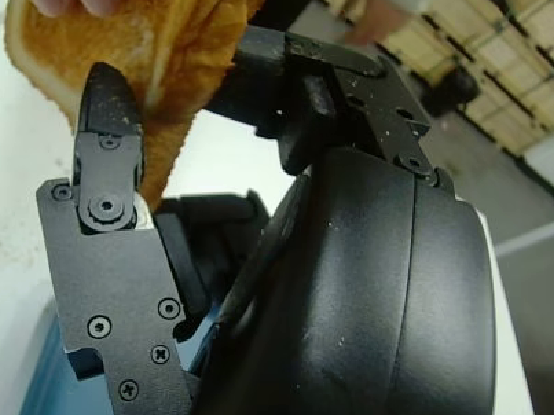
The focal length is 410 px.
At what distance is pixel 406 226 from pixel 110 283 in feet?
0.17

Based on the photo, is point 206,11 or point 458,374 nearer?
point 458,374

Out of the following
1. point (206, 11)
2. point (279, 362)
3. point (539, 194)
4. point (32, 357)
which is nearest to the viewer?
point (279, 362)

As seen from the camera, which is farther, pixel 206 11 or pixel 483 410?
pixel 206 11

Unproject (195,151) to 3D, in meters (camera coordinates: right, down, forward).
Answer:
(-0.065, -0.045, 0.330)

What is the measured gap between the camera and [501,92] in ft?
10.31

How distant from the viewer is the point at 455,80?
3149 millimetres

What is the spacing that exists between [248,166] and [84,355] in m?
0.31

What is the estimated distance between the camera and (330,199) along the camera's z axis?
0.07m

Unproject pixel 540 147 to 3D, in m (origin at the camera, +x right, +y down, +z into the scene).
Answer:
(1.819, -0.403, 3.328)

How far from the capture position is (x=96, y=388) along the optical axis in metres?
0.19

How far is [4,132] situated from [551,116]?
11.472 ft

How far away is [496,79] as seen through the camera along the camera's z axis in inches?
121.85

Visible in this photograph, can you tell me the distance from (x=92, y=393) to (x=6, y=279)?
75 millimetres

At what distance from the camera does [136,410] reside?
0.198 feet

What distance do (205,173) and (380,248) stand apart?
0.875 ft

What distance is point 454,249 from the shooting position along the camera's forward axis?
7.6cm

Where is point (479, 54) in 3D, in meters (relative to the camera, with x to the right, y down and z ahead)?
(1.268, -0.971, 3.029)

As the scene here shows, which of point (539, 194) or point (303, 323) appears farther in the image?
point (539, 194)

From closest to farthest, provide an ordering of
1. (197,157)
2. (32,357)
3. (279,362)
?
(279,362) → (32,357) → (197,157)

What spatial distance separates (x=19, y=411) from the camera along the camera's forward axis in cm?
16.5

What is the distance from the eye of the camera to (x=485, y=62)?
3.04 metres

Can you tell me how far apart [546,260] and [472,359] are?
3.41 metres
